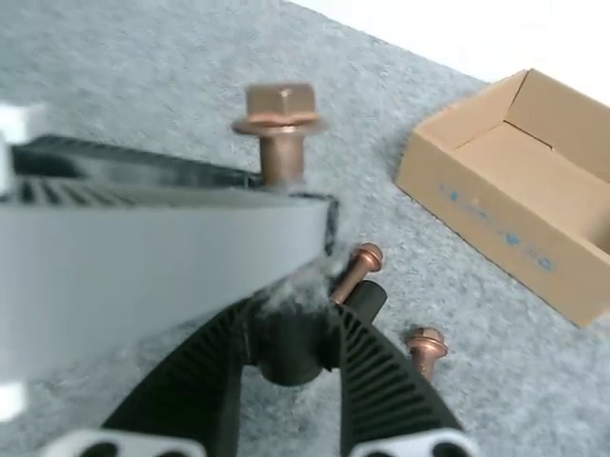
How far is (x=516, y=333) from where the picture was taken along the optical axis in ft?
0.81

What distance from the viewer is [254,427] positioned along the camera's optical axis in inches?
7.80

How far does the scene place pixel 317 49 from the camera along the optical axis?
0.44 m

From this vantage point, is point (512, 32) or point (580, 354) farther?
point (512, 32)

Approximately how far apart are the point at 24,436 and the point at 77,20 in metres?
0.40

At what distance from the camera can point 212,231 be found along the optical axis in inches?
2.59

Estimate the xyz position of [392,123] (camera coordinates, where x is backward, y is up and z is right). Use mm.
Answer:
(-370, 91, 65)

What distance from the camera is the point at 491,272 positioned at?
27.3 cm

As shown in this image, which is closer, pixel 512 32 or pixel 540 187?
pixel 540 187

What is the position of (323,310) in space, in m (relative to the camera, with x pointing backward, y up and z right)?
(-0.114, -0.022, 0.002)

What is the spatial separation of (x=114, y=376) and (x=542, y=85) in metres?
0.36

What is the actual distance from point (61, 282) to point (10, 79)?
0.40 metres

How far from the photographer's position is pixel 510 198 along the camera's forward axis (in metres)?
0.25

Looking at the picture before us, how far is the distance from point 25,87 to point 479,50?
409 millimetres

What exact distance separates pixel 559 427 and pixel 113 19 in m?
0.50

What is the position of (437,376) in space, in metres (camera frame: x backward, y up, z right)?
(-0.223, -0.077, 0.063)

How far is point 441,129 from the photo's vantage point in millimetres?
308

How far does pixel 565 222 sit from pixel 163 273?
0.32 m

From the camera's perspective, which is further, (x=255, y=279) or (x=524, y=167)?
(x=524, y=167)

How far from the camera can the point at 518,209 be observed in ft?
0.81

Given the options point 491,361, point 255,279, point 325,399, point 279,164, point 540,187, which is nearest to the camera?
point 255,279

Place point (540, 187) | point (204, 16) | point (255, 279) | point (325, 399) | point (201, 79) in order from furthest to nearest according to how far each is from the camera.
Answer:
point (204, 16), point (201, 79), point (540, 187), point (325, 399), point (255, 279)

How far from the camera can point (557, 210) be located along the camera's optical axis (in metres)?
0.32
